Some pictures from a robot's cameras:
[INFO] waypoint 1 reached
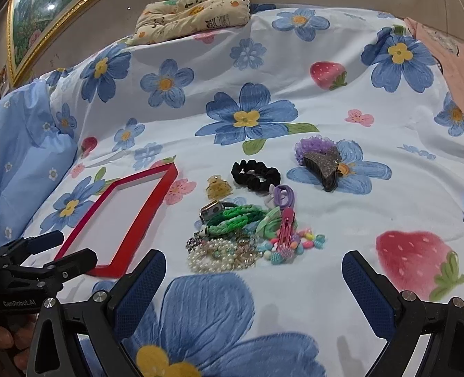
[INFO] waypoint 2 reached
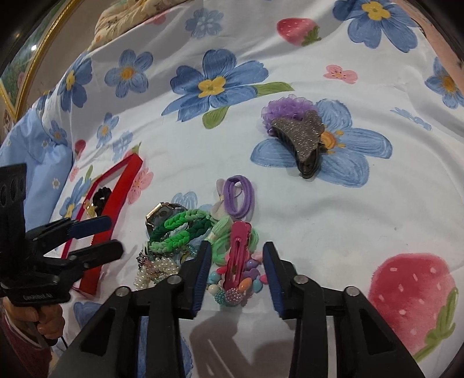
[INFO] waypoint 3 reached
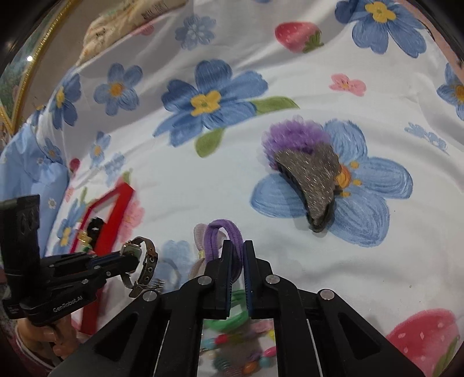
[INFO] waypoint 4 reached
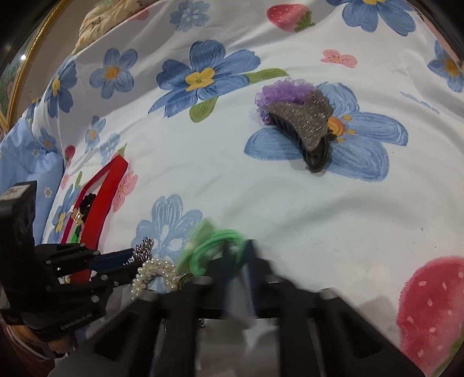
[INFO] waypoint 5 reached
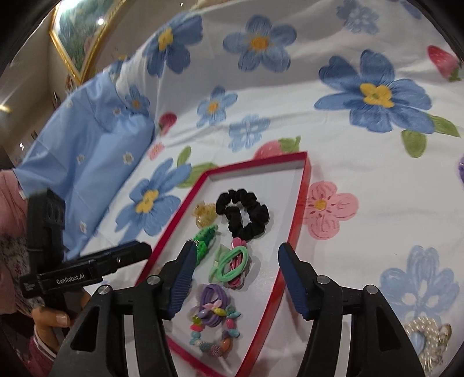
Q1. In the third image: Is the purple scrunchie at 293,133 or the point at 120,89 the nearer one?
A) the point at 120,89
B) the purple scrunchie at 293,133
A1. B) the purple scrunchie at 293,133

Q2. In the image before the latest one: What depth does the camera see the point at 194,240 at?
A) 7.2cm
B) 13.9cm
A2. B) 13.9cm

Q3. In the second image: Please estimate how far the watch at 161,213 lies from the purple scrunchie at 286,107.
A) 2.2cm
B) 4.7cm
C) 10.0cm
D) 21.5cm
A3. D) 21.5cm

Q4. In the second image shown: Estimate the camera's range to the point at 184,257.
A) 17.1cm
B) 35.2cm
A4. A) 17.1cm

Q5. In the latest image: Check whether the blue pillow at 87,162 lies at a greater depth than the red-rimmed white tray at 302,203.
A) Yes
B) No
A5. A) Yes

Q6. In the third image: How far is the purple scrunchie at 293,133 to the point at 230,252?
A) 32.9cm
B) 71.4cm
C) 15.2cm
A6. C) 15.2cm

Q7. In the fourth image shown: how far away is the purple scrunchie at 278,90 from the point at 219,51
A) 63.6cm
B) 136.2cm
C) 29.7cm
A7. C) 29.7cm

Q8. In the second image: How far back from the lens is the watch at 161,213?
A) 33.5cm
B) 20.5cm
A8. B) 20.5cm

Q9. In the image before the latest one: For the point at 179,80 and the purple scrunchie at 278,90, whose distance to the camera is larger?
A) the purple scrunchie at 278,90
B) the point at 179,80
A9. B) the point at 179,80

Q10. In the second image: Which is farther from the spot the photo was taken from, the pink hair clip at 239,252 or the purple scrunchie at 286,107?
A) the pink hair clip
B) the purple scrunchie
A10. B) the purple scrunchie

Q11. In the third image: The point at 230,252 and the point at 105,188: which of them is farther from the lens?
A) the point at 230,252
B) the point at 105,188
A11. B) the point at 105,188

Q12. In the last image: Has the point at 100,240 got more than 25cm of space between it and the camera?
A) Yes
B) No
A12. A) Yes

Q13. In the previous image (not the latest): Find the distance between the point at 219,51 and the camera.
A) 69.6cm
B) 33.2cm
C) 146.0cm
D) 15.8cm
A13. B) 33.2cm

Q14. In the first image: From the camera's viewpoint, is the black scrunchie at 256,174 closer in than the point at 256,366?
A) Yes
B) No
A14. B) No

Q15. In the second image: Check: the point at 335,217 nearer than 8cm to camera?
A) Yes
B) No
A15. B) No

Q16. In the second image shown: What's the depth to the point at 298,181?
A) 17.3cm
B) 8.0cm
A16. A) 17.3cm

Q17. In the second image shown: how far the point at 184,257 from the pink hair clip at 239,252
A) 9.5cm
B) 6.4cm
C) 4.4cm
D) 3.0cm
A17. B) 6.4cm

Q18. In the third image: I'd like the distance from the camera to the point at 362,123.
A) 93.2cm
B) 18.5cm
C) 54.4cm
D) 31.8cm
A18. B) 18.5cm

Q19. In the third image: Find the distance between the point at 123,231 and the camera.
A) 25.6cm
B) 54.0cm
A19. A) 25.6cm

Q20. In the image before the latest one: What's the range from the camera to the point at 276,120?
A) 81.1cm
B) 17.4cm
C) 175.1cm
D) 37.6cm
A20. B) 17.4cm

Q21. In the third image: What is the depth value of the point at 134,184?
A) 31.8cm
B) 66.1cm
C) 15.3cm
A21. A) 31.8cm

